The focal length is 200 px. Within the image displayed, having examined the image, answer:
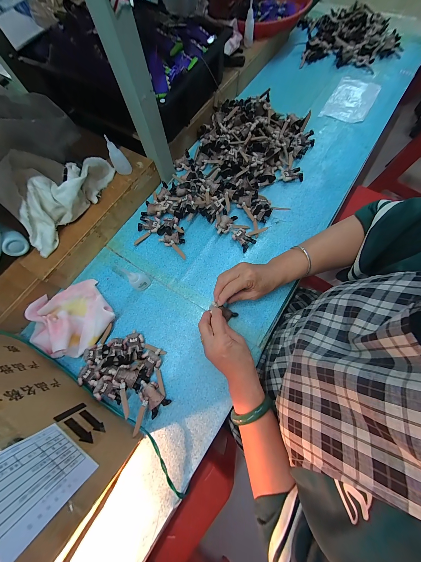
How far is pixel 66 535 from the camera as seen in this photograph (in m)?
0.17

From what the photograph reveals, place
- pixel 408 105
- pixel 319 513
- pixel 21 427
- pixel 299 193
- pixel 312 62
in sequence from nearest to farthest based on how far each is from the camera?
1. pixel 319 513
2. pixel 21 427
3. pixel 299 193
4. pixel 312 62
5. pixel 408 105

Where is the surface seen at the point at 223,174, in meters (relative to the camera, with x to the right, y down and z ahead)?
(0.032, -0.268, 0.490)

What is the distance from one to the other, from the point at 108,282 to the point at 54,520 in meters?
0.34

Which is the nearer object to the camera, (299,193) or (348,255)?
(348,255)

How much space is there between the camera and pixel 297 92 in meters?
0.68

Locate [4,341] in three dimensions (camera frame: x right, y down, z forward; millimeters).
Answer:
(-359, 105, 340)

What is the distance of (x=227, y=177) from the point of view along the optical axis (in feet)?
1.60

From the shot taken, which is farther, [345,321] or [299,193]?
[299,193]

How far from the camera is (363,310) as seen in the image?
0.23 metres

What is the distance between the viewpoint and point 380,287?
237 millimetres

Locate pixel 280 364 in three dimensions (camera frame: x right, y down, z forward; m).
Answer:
(0.120, 0.144, 0.336)

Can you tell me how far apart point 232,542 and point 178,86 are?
5.411 ft

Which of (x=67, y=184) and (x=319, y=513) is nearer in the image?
(x=319, y=513)

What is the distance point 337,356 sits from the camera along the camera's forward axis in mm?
223

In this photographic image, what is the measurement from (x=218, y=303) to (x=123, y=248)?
0.27 m

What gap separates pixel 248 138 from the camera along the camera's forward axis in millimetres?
489

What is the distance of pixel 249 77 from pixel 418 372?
913 mm

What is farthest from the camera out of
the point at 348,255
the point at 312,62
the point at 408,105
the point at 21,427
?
the point at 408,105

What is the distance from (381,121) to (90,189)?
80.4 cm

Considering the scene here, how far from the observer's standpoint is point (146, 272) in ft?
1.42

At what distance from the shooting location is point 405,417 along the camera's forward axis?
0.484 feet

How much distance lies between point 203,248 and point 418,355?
1.210 feet
